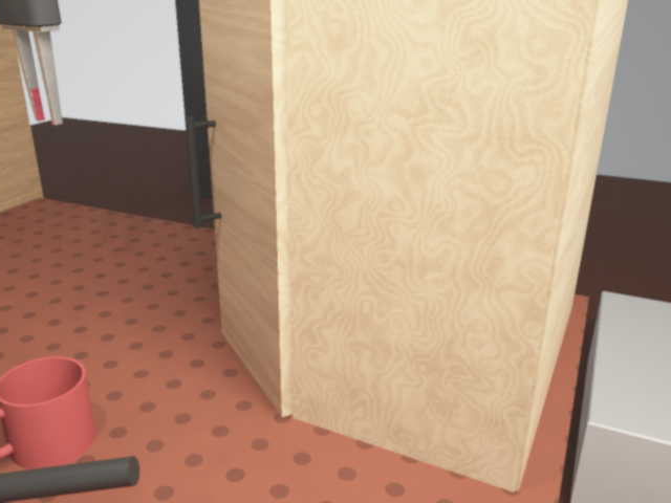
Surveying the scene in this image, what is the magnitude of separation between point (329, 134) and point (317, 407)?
30.2cm

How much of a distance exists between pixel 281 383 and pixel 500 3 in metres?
0.43

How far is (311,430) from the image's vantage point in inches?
27.22

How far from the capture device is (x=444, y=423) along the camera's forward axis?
2.043 feet

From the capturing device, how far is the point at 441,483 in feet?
2.04

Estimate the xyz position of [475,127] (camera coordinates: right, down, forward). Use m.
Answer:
(0.111, -0.099, 0.506)

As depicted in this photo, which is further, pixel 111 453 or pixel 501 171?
pixel 111 453

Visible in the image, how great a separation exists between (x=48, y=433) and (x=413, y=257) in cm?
39.8

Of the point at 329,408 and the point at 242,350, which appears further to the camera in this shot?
the point at 242,350

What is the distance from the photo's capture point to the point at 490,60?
0.48 m

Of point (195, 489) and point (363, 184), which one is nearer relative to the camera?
point (363, 184)

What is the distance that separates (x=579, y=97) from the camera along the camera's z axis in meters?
0.47

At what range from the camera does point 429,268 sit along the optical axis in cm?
56.9

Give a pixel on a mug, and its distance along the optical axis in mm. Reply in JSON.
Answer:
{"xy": [44, 422], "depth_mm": 605}

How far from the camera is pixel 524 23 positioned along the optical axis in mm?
465

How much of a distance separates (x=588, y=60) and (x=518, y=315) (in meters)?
0.21

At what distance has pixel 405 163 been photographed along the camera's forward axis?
54.3 centimetres

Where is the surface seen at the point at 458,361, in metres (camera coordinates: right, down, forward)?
(0.114, 0.102, 0.590)
